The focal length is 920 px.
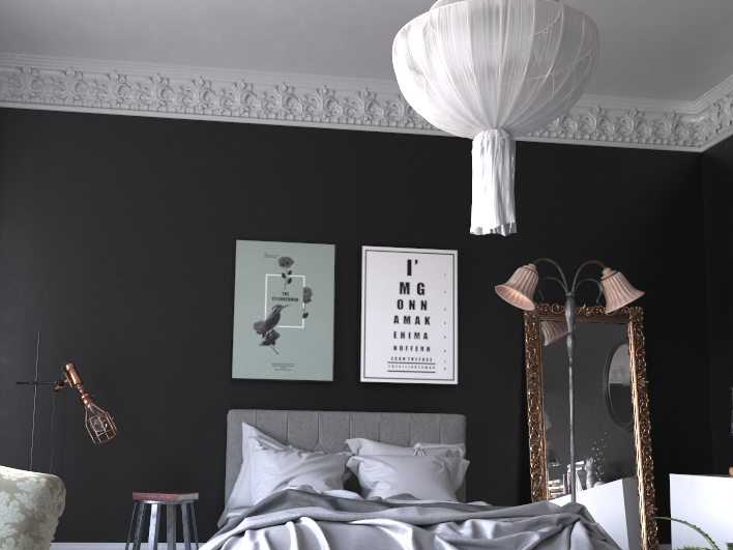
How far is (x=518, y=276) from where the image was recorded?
658 cm

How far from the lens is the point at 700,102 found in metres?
7.70

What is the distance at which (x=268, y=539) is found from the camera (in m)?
4.16

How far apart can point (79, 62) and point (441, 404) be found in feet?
12.4

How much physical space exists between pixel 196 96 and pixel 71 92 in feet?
3.04

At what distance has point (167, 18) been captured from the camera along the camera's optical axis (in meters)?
6.30

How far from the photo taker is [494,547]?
4.24 metres

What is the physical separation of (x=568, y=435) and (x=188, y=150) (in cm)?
365

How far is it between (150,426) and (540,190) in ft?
11.8

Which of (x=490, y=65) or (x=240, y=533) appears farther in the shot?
(x=240, y=533)

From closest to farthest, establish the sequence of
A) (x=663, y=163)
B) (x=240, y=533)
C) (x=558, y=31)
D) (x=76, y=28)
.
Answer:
1. (x=558, y=31)
2. (x=240, y=533)
3. (x=76, y=28)
4. (x=663, y=163)

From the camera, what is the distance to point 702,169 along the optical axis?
7814mm

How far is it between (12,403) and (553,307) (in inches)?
164

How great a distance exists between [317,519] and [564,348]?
11.2 ft

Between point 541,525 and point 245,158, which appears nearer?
point 541,525

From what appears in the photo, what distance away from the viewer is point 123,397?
6648mm

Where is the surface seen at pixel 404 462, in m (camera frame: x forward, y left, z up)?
(6.27, -0.26, -1.29)

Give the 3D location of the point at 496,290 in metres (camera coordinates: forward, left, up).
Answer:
(6.69, -0.94, -0.12)

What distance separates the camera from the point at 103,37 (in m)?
6.60

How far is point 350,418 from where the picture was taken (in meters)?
6.76

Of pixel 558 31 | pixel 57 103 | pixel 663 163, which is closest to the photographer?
pixel 558 31

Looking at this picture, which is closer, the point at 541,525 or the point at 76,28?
the point at 541,525

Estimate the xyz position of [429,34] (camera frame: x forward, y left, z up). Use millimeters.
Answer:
(3344, -222, 856)
